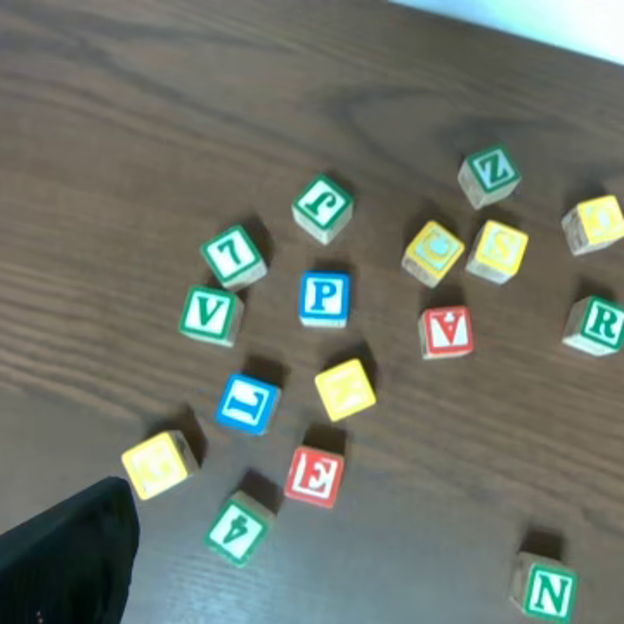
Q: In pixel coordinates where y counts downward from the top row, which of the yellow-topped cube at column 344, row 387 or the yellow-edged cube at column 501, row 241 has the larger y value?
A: the yellow-topped cube
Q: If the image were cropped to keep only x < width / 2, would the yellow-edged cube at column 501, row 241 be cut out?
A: yes
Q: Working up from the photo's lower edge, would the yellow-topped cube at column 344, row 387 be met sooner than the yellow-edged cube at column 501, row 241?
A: yes
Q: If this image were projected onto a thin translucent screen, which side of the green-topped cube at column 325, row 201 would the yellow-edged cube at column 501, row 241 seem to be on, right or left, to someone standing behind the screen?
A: left
